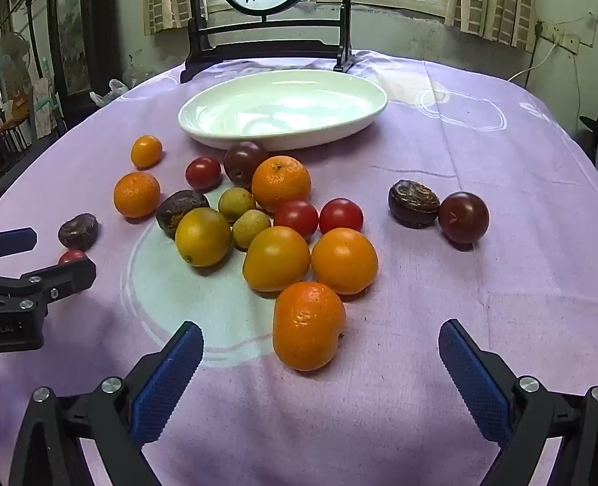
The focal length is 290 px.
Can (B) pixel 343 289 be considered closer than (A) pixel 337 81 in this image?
Yes

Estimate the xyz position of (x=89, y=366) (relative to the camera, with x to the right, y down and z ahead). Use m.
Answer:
(-0.138, 0.079, 0.141)

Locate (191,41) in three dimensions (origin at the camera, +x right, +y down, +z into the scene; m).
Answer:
(-0.254, -0.454, 0.517)

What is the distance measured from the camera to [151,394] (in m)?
0.069

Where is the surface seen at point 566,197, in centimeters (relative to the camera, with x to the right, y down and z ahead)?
(29.4, -5.0, 22.0)

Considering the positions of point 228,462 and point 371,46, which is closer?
point 228,462

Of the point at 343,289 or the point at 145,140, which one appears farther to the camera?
the point at 145,140

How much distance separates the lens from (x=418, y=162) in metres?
0.271

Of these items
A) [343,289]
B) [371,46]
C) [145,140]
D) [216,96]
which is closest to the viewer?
[343,289]

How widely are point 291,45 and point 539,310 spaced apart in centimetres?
59.9

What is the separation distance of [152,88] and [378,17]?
0.882m

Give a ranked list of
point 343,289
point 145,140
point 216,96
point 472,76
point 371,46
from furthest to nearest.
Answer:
point 371,46 > point 472,76 > point 216,96 > point 145,140 > point 343,289

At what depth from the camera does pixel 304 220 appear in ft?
0.629

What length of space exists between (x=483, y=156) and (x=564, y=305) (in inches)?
7.78

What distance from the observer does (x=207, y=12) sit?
0.932 m

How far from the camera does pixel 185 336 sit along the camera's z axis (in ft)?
0.322

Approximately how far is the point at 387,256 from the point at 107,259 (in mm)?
217

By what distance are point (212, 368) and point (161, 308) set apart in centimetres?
5.6

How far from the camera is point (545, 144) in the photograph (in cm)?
29.3

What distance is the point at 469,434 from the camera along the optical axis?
106mm

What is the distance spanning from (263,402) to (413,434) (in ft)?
0.250

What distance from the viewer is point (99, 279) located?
19.0cm

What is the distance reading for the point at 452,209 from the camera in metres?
0.184
